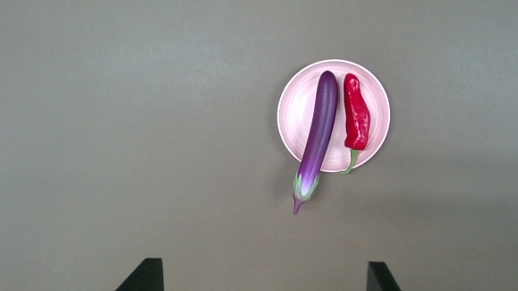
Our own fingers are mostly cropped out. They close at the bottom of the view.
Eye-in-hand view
(1) Please check if the fingers are aligned to the long glossy purple eggplant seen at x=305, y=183 within 31 mm. Write 1 for yes and 0 for no.
Solution: 0
(2) The long glossy purple eggplant: how far in front of the fingers, along the direction the hand points?
Solution: 414 mm
